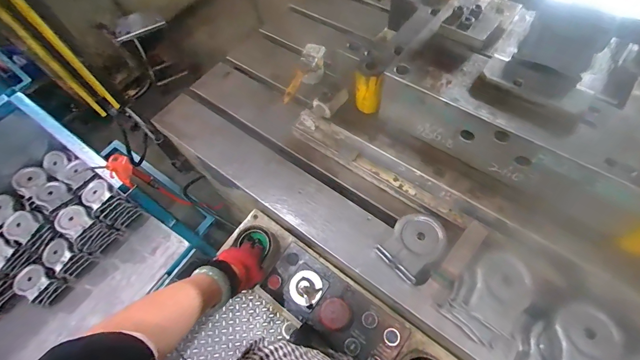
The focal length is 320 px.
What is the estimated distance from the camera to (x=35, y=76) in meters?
1.792

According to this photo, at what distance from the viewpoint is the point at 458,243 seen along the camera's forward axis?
566 mm

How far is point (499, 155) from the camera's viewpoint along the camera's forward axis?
476mm

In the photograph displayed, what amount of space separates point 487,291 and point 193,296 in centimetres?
45.8

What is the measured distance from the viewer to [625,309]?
478 mm

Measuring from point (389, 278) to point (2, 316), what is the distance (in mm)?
1186

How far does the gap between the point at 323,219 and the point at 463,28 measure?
0.435 meters

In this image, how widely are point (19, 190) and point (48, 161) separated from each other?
0.122m

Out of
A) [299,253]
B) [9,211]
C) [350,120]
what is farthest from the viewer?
[9,211]

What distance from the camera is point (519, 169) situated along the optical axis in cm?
46.9

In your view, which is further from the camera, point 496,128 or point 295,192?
point 295,192

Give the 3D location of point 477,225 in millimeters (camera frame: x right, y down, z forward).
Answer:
(273, 79, 553)

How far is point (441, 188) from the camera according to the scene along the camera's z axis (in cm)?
55.7

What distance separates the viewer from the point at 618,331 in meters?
0.482

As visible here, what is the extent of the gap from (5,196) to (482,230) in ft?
4.585

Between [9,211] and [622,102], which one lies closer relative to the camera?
[622,102]

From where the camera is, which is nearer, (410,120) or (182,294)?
(182,294)

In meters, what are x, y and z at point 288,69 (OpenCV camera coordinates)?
(-0.102, -0.355, 1.023)

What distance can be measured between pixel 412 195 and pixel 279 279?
13.02 inches

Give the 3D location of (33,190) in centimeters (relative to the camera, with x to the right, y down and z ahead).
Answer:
(-92.7, 3.4, 103.4)

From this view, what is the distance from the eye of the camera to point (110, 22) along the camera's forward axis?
2198 millimetres

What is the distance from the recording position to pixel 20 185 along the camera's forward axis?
103.1cm

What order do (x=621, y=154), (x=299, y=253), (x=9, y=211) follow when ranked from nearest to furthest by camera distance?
(x=621, y=154) < (x=299, y=253) < (x=9, y=211)
